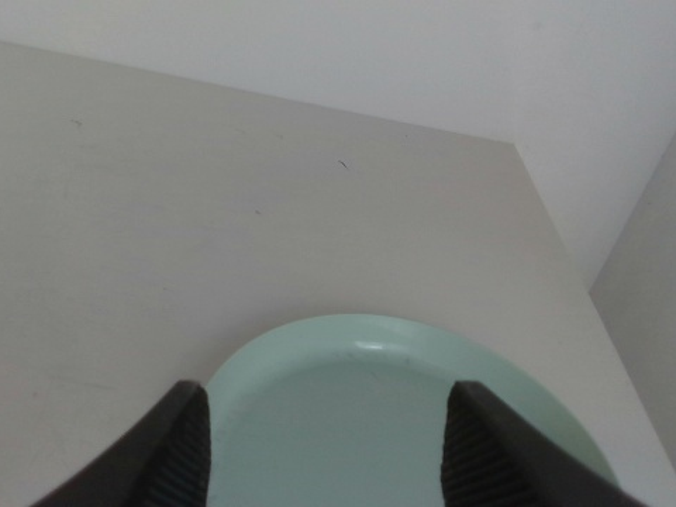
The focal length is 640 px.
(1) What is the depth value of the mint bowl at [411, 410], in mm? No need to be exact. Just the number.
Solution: 315
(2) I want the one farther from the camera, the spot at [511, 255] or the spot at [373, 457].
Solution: spot at [511, 255]
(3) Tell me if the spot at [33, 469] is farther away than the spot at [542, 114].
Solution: No.
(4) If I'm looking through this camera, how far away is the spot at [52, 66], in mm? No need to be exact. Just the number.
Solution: 556
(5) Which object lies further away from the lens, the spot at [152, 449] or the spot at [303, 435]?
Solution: spot at [303, 435]
